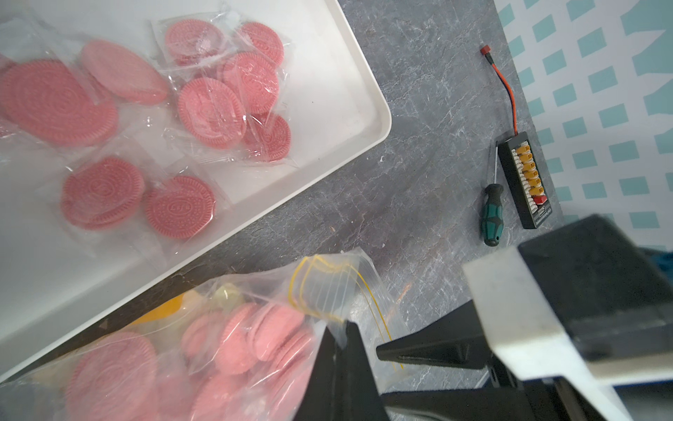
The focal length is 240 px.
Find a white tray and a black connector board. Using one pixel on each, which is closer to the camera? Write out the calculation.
White tray: at (61, 288), depth: about 15.0 cm
Black connector board: at (517, 160), depth: about 37.7 cm
Depths: 15.0 < 37.7
Closer: white tray
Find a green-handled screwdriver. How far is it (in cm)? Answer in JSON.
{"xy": [491, 221], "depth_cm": 33.3}
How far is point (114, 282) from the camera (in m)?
0.161
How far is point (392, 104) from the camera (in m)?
0.297
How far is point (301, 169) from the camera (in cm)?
22.9
